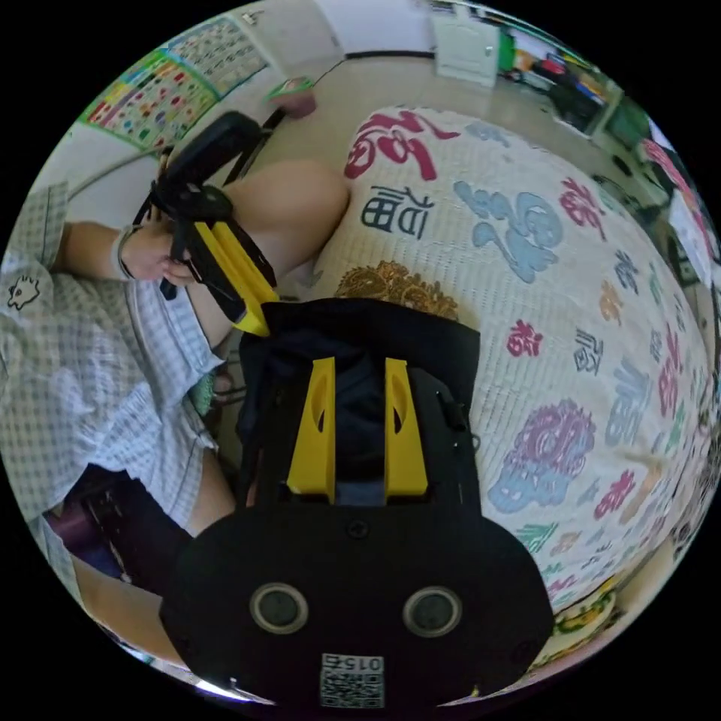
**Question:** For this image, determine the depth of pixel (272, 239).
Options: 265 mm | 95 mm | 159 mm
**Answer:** 159 mm

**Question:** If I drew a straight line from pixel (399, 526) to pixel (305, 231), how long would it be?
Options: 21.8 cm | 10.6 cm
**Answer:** 21.8 cm

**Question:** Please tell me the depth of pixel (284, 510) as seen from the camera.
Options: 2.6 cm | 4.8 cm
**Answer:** 4.8 cm

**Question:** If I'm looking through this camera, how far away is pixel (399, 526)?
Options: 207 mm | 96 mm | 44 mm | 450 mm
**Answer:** 44 mm

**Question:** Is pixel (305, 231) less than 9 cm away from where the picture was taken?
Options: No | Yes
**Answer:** No

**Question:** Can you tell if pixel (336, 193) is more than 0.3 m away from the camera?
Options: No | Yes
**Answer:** No

